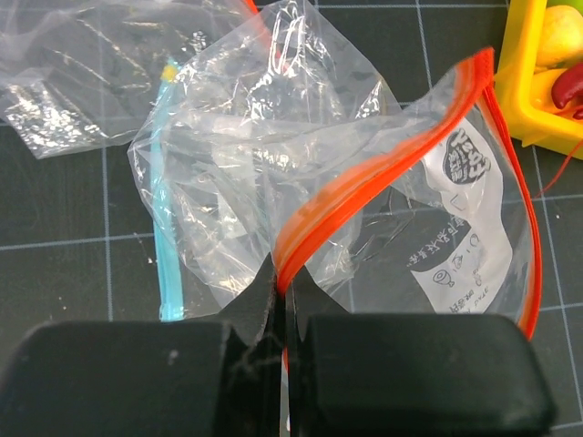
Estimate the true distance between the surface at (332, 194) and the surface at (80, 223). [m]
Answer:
0.268
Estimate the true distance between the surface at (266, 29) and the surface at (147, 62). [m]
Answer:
0.111
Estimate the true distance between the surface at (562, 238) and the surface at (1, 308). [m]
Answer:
0.517
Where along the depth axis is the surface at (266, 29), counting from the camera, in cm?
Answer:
32.5
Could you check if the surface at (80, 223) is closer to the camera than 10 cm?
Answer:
no
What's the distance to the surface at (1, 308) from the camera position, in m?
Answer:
0.287
